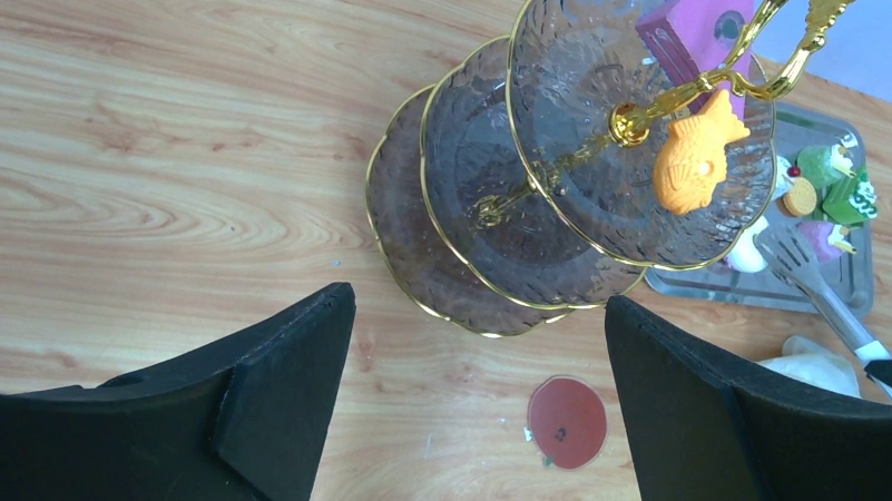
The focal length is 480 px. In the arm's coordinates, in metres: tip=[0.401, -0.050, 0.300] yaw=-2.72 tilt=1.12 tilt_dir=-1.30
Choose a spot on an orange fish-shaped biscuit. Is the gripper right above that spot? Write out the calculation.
Orange fish-shaped biscuit: at (689, 172)
Going straight down, the gripper lands at: (378, 331)
Gap right in the picture ≈ 0.119 m
Gap up in the picture ≈ 0.073 m
Picture right, in the arm's axes = (cos(yaw), sin(yaw)) = (cos(-2.72), sin(-2.72)) = (-0.912, -0.409)
Picture up, in the arm's axes = (-sin(yaw), cos(yaw)) = (0.409, -0.912)
Move = gap right × picture right + gap up × picture up = 0.119 × (-0.912, -0.409) + 0.073 × (0.409, -0.912) = (-0.079, -0.115) m
Target = tip + move = (0.401, -0.050) + (-0.079, -0.115) = (0.322, -0.165) m
Distance to move = √((-0.079)² + (-0.115)²) = 0.140 m
Lined up (within 0.02 m)? 0.140 ≥ 0.02, so no
